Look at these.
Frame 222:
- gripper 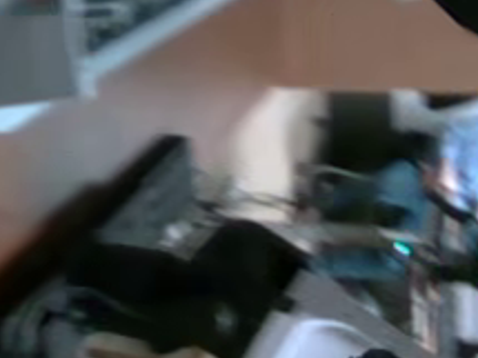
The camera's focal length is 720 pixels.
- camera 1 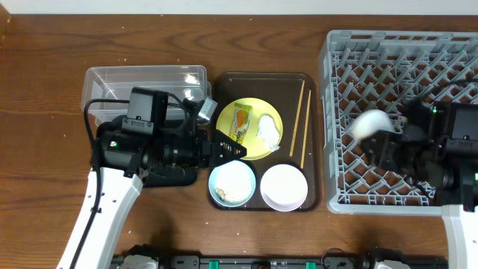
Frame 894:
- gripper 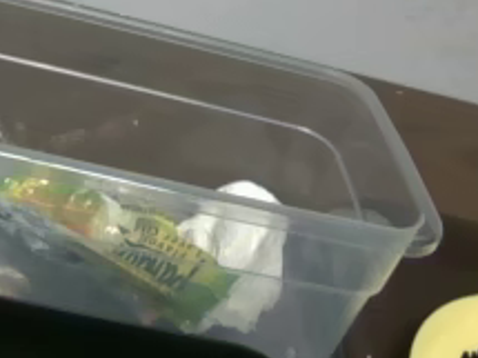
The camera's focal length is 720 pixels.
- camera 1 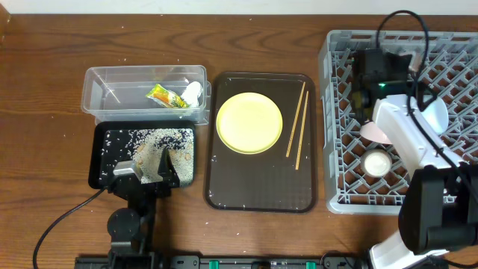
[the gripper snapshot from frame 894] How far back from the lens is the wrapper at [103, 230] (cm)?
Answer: 24.9 centimetres
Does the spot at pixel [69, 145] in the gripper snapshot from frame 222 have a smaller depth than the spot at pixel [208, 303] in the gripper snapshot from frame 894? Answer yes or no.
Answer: no
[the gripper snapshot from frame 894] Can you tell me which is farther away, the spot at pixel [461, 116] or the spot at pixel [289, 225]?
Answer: the spot at pixel [461, 116]
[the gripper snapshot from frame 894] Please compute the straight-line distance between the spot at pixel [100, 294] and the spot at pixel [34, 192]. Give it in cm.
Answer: 5.2 centimetres
